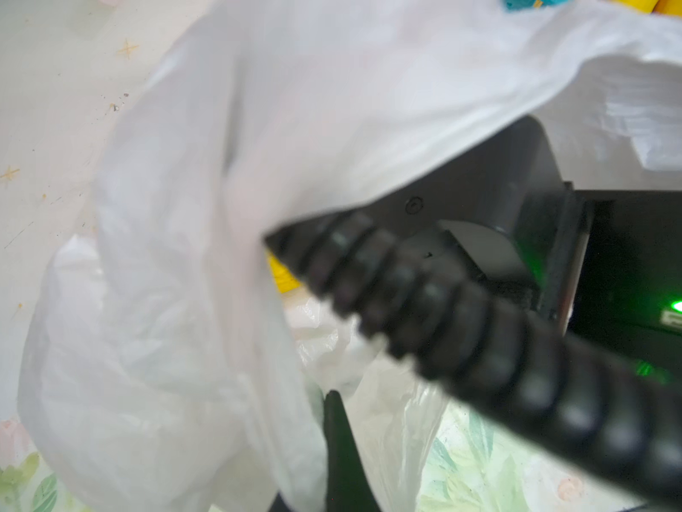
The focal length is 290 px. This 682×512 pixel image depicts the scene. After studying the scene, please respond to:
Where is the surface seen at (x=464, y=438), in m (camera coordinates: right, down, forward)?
(0.117, 0.162, 0.286)

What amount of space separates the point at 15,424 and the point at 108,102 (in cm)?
34.5

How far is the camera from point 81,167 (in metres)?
0.321

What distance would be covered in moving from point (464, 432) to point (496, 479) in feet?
0.148

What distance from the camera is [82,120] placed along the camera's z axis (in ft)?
1.086

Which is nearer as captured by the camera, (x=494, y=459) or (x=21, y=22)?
(x=494, y=459)

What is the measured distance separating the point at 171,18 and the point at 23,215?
0.291 metres

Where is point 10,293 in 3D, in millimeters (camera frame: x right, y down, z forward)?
(-365, 39, 297)

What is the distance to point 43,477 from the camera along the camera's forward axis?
27.1 cm

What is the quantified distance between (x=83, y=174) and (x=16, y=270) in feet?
0.402

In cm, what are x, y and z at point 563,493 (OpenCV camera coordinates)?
(20.3, 20.2, 28.2)

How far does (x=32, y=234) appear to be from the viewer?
1.009 feet

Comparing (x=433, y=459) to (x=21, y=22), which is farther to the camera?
(x=21, y=22)

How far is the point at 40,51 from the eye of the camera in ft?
1.132

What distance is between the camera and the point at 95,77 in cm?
34.0

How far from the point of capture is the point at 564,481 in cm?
28.4

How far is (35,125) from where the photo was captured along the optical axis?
12.94 inches

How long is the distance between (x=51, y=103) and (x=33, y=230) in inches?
6.05

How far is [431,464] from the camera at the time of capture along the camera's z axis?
0.282 meters

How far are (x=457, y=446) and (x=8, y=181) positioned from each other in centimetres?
56.5
